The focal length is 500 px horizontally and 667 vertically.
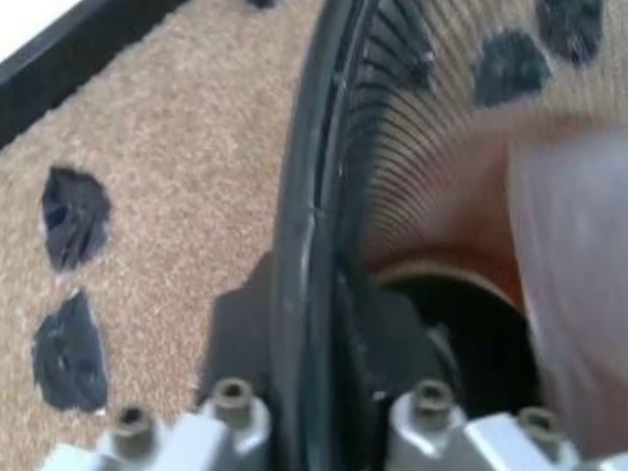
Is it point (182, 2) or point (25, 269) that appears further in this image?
point (182, 2)

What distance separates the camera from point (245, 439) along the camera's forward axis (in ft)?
0.29

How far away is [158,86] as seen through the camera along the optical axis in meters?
0.38

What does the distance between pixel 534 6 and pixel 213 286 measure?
297 millimetres

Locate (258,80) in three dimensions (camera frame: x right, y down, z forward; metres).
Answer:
(-0.043, -0.088, 0.385)

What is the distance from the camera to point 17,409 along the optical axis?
0.31 meters

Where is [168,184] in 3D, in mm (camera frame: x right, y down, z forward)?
(-107, -28, 360)

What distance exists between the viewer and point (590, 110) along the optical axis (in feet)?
1.31

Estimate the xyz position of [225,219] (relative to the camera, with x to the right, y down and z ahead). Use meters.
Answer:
(-0.065, -0.008, 0.358)

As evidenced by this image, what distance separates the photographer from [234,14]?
0.40 meters

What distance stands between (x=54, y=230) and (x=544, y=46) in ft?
1.25

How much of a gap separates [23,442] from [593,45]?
0.47 m

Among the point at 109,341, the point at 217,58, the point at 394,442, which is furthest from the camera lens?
the point at 217,58

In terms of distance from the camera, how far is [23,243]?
1.113 feet

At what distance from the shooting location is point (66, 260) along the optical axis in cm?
34.0

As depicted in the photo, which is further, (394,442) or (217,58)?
(217,58)

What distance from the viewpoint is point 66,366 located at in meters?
0.32

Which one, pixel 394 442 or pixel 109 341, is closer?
pixel 394 442

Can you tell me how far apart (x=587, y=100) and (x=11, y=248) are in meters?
0.43

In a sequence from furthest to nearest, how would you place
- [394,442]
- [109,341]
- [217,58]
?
[217,58] > [109,341] > [394,442]

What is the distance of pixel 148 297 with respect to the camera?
0.34m

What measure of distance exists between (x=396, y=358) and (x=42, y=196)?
331mm

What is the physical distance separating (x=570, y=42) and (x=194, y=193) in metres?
0.30
